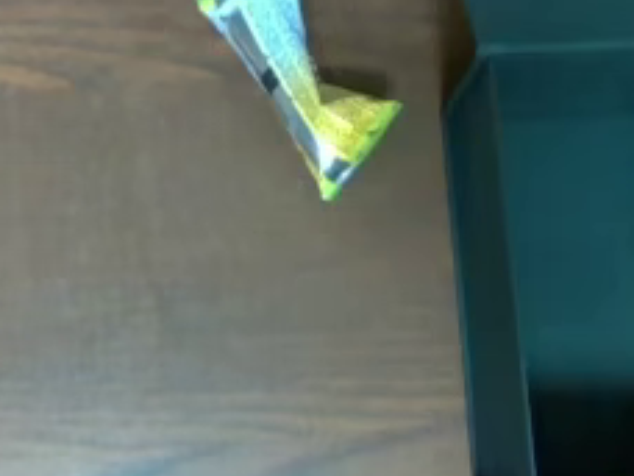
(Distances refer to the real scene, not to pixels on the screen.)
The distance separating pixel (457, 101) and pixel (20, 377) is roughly 10 in.
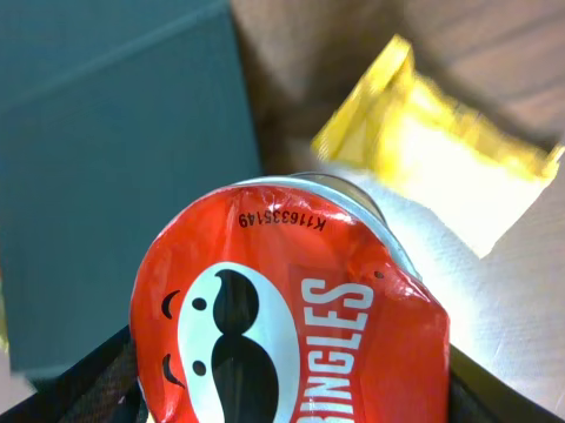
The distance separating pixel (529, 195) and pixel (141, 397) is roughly 7 in.
